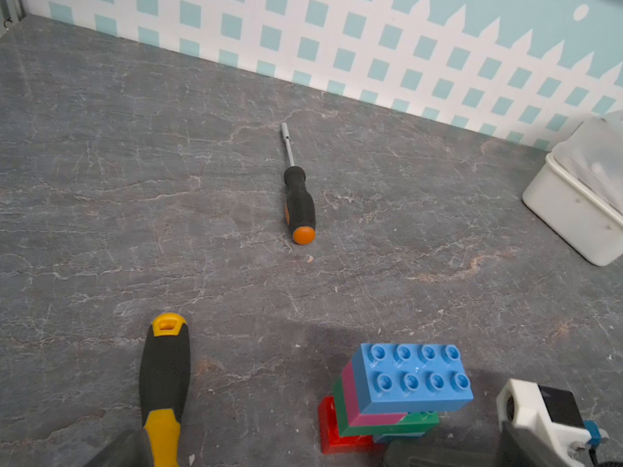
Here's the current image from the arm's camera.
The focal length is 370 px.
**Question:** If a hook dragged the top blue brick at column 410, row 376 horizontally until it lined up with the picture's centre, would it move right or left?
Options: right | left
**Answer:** left

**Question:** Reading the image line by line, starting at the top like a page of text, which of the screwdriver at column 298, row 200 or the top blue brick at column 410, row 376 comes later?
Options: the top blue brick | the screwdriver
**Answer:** the top blue brick

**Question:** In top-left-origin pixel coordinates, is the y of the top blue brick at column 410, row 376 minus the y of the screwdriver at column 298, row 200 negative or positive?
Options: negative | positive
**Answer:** positive

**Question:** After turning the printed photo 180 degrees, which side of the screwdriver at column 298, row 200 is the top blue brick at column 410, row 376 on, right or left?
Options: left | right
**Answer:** left

